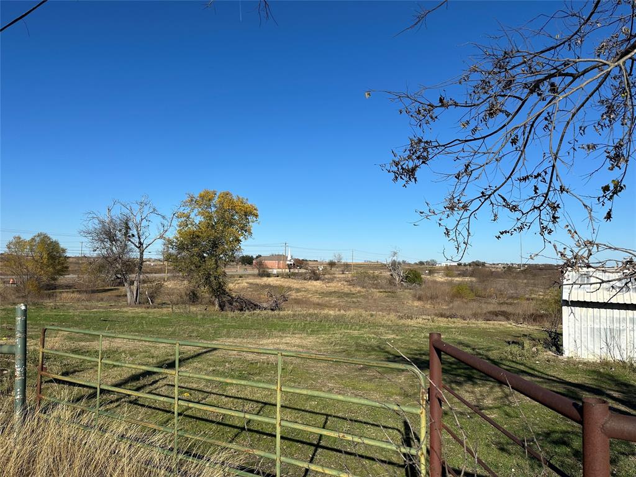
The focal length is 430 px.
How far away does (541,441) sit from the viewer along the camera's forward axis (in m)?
6.23

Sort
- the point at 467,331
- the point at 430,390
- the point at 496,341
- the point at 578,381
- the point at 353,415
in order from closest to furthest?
the point at 430,390 < the point at 353,415 < the point at 578,381 < the point at 496,341 < the point at 467,331

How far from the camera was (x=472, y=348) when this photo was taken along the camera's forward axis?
1429 centimetres

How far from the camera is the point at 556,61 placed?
4.23 meters

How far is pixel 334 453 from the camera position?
5480 mm

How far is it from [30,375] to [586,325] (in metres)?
14.1

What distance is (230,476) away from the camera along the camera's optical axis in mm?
3512

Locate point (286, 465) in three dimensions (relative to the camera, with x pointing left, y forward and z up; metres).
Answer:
(0.38, 5.16, -2.72)

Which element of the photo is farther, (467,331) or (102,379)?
(467,331)

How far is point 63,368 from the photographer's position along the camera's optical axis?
937cm

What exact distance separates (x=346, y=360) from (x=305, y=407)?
436 centimetres

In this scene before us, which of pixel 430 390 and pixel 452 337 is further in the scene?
pixel 452 337

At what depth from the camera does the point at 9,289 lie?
32688 mm

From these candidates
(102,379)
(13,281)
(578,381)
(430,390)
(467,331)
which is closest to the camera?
(430,390)

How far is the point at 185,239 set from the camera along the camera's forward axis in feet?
84.1

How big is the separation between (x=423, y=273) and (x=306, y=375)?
63.4 m

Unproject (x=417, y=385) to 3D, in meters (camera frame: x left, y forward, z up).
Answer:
(-2.14, 9.31, -3.17)

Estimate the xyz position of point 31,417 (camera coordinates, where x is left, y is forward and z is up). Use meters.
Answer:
(2.94, 4.41, -1.84)

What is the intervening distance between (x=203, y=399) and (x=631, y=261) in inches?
260

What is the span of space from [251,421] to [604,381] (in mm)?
8663

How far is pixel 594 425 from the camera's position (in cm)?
138

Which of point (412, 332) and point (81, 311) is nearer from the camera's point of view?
point (412, 332)

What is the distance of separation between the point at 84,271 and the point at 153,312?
13.7 m
